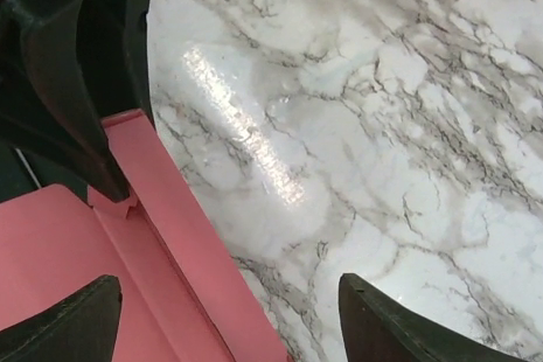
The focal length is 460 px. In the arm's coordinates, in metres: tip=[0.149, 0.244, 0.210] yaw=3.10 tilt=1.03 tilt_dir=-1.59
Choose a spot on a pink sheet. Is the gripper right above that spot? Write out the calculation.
Pink sheet: at (194, 331)
Spot straight below the gripper: (235, 285)
Error right in the picture ≈ -0.026 m
Error up in the picture ≈ -0.023 m
Picture right, in the arm's axes = (cos(yaw), sin(yaw)) = (cos(3.10), sin(3.10)) = (-0.999, 0.042)
Picture up, in the arm's axes = (-sin(yaw), cos(yaw)) = (-0.042, -0.999)
Move = error right × picture right + error up × picture up = -0.026 × (-0.999, 0.042) + (-0.023) × (-0.042, -0.999) = (0.027, 0.022) m
Target = tip + move = (0.149, 0.244) + (0.027, 0.022) = (0.176, 0.266) m
Length of the move = √(0.027² + 0.022²) = 0.035 m
Lined up (within 0.02 m)? 0.035 ≥ 0.02, so no
